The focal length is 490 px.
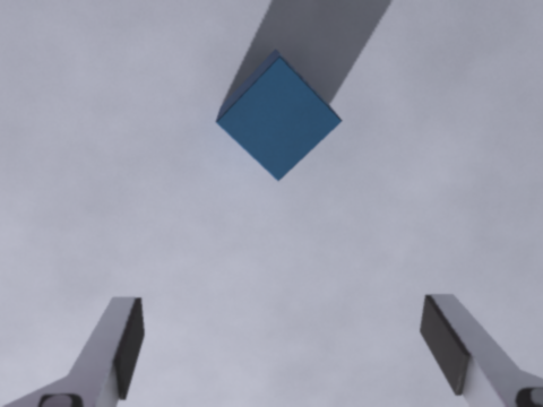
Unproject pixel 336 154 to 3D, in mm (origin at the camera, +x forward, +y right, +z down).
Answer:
(249, 33, -25)

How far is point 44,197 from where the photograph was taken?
0.825 ft

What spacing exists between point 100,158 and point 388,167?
14.6 cm

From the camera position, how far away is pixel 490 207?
0.262m

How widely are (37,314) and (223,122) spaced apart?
16.8cm

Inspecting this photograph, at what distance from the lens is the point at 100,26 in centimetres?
22.2

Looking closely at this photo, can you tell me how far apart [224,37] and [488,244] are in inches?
6.93

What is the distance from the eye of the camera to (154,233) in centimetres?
26.1

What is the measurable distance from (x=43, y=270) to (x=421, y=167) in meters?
0.211

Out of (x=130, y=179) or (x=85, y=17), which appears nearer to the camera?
(x=85, y=17)

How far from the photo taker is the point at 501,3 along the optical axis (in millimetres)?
226

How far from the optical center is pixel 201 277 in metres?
0.272

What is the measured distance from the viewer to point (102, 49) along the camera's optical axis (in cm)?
22.6

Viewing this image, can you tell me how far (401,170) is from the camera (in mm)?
253

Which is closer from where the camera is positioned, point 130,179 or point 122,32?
point 122,32

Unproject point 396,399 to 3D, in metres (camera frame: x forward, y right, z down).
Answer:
(0.308, 0.077, 0.122)
